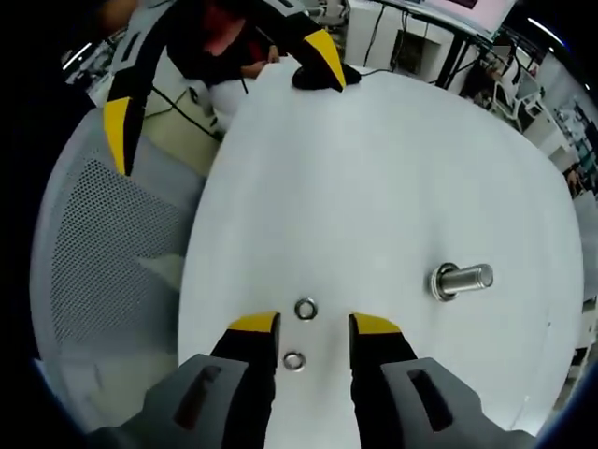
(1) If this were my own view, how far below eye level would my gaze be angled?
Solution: 70 degrees
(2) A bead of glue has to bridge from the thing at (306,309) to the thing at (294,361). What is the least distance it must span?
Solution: 3 centimetres
